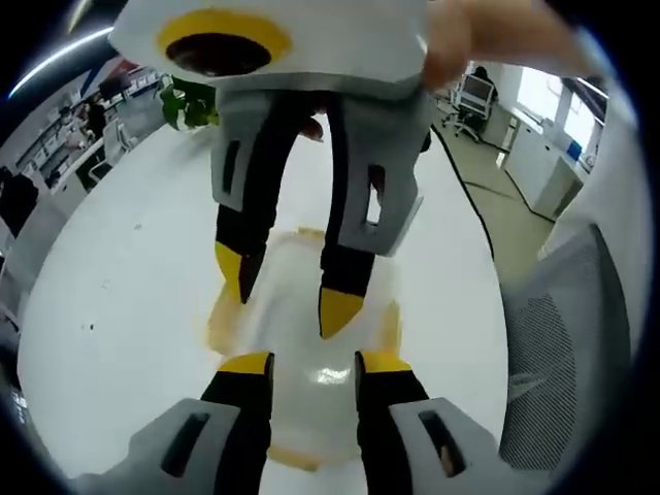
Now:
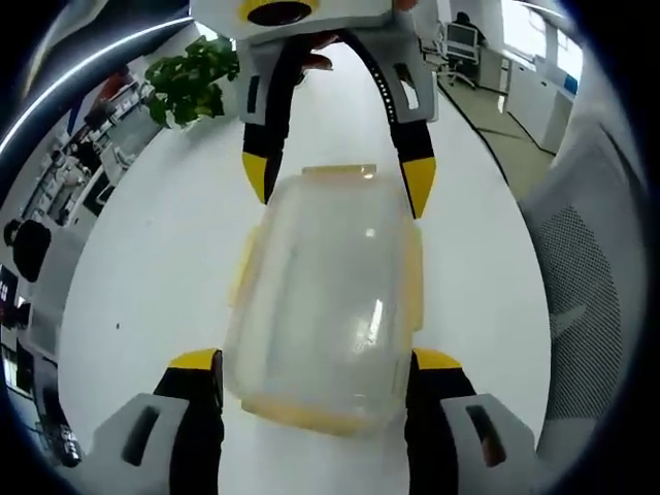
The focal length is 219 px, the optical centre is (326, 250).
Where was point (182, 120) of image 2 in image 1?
[191, 122]
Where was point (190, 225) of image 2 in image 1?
[181, 243]
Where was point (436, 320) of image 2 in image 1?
hidden
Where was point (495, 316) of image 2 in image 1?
[458, 384]
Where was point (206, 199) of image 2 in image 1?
[201, 220]
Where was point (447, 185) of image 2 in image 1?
[436, 258]
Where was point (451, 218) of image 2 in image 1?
[434, 292]
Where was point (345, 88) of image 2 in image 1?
hidden
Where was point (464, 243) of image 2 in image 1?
[442, 318]
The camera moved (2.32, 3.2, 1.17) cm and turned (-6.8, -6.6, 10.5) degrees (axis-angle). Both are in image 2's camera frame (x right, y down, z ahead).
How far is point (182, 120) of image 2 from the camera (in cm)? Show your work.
Match in image 1: (191, 122)
Lens distortion: too large to triangulate
Depth by eye ≈ 43.3 cm
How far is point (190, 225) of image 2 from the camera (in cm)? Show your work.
Match in image 1: (181, 243)
Lens distortion: too large to triangulate
Depth by eye ≈ 29.6 cm
